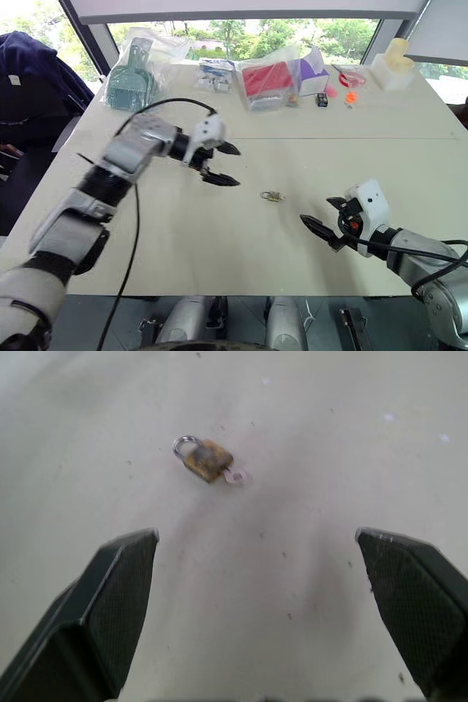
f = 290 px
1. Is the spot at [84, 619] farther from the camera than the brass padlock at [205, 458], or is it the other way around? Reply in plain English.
The brass padlock at [205, 458], by depth.
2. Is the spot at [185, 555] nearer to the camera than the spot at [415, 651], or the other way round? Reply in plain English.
The spot at [415, 651] is closest.
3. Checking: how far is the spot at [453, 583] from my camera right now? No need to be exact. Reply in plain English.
63 millimeters.
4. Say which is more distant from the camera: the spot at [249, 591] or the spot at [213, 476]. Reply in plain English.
The spot at [213, 476] is deeper.
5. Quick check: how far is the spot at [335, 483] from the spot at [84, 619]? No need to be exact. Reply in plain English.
They're about 142 millimeters apart.
